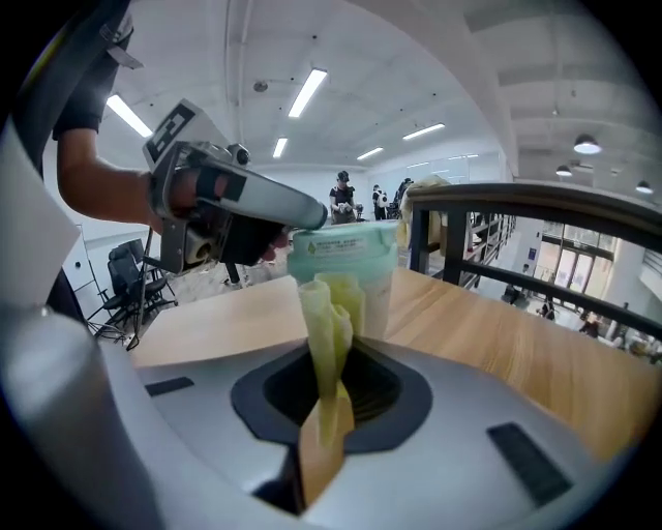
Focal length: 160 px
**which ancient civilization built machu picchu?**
the inca

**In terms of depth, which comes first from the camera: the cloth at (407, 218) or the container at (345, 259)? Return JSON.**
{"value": "container"}

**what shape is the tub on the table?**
it's round, roughly like a cylinder.

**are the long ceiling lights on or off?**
switched on

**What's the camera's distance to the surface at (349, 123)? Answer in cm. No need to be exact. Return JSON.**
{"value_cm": 358}

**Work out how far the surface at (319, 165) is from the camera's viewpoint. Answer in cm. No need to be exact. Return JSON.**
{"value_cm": 507}

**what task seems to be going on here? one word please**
wiping

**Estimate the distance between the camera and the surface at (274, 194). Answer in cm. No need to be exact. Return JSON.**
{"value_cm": 10}

